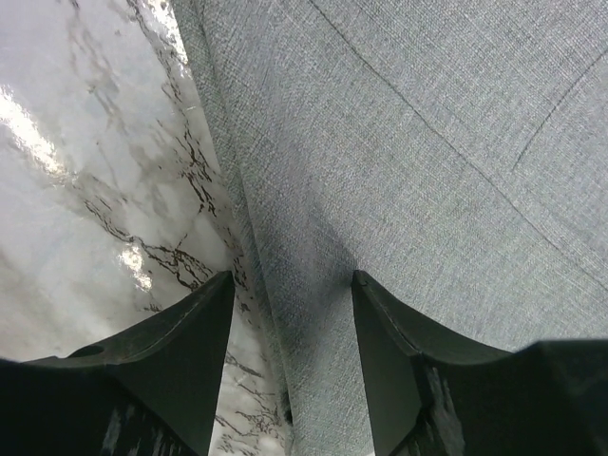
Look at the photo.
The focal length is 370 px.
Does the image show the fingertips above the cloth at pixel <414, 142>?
No.
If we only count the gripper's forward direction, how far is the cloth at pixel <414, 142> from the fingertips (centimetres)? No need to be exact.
Roughly 4 cm.
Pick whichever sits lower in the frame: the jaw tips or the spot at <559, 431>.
The spot at <559, 431> is lower in the frame.
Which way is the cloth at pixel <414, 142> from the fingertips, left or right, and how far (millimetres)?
Just about 50 mm to the right.
